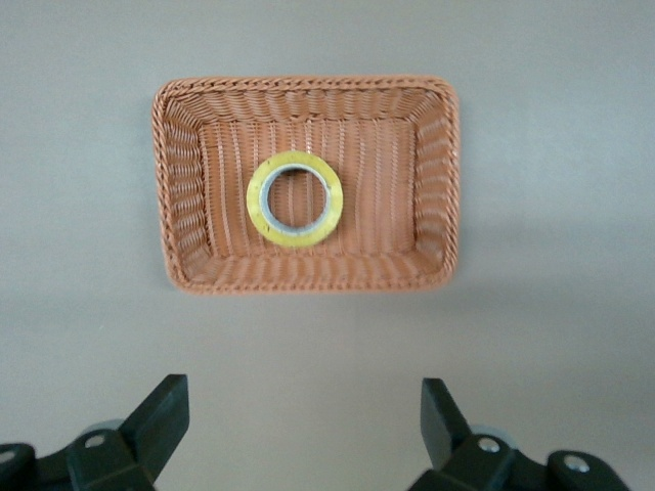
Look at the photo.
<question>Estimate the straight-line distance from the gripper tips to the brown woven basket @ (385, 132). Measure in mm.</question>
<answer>I'd put it at 412 millimeters.</answer>
